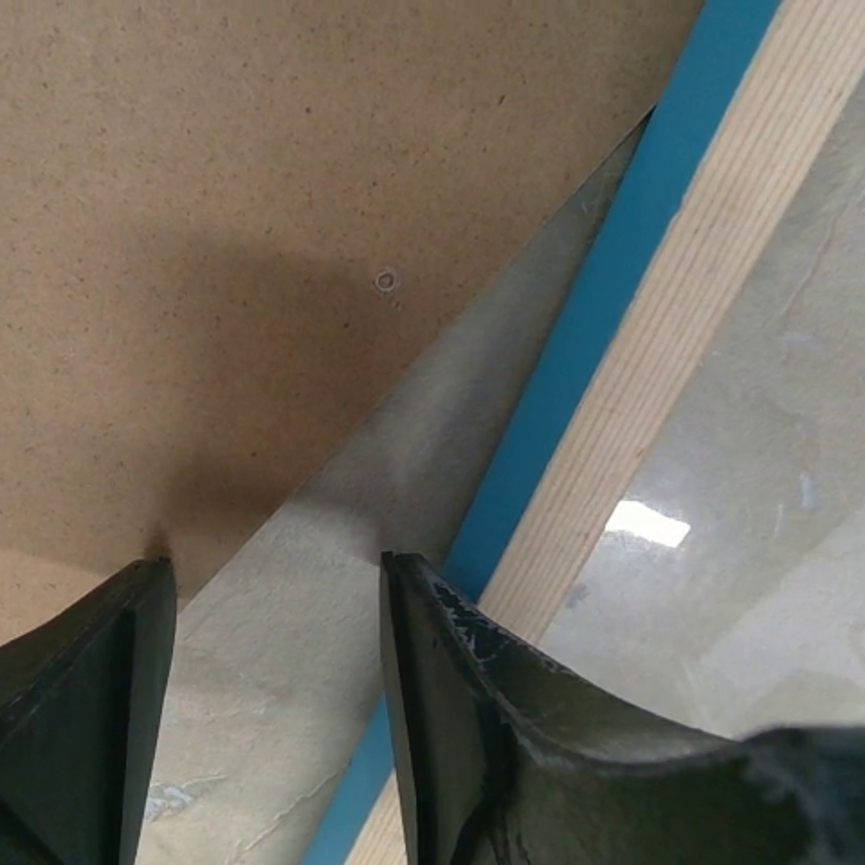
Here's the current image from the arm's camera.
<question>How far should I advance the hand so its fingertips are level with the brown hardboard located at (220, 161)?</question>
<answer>around 1.1 inches</answer>
